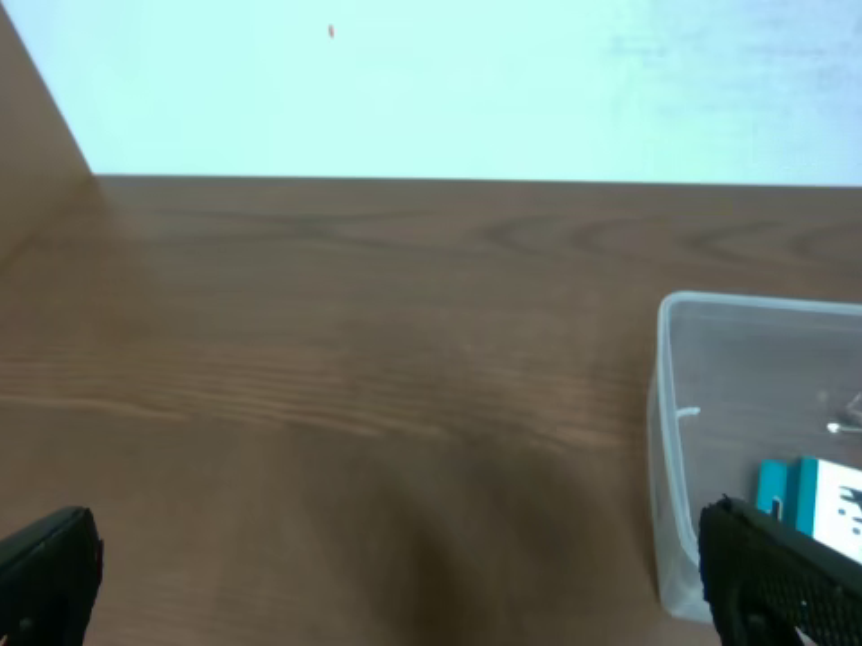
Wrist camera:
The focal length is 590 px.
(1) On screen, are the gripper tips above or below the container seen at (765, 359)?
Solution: The gripper tips appear below the container seen at (765, 359) in the photo.
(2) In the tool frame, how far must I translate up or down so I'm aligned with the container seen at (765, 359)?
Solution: You'd move 132 millimeters down.
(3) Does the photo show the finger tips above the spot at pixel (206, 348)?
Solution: No.
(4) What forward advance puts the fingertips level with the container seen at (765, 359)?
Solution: Still 289 millimeters.
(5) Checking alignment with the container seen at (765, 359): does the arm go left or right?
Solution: I'd say right.
